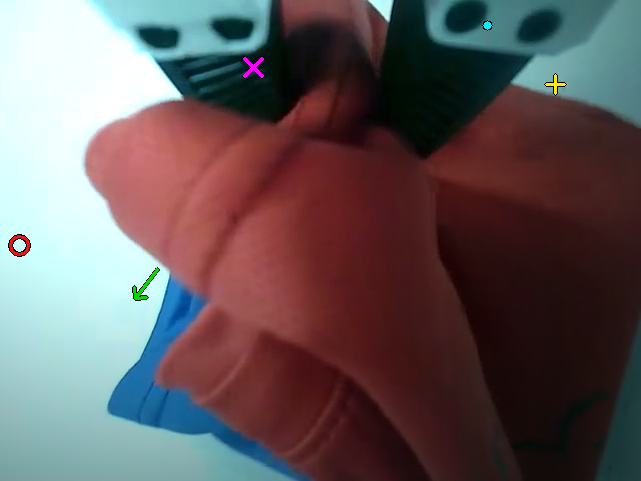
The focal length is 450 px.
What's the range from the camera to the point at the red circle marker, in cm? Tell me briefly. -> The depth is 27.1 centimeters.
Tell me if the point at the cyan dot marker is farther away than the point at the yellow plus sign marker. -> Nope
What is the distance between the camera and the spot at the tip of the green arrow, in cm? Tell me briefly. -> Depth: 24.3 centimeters.
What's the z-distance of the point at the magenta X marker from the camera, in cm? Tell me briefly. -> I'd estimate 8.4 centimeters.
